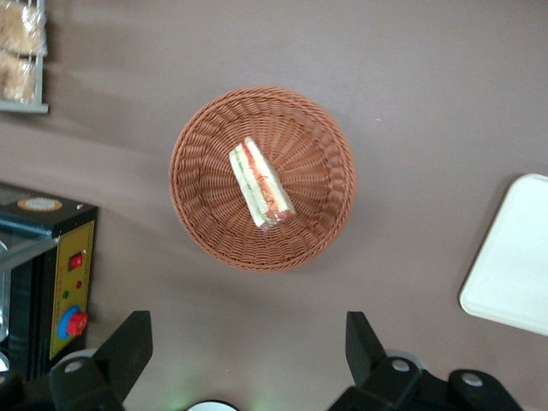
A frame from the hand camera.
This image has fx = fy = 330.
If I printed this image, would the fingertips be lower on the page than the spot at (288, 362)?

No

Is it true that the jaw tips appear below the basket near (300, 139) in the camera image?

Yes

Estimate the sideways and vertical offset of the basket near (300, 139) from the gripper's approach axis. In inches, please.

Right: 2.1 inches and up: 4.0 inches

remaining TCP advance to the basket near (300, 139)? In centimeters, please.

Approximately 39.6 centimeters

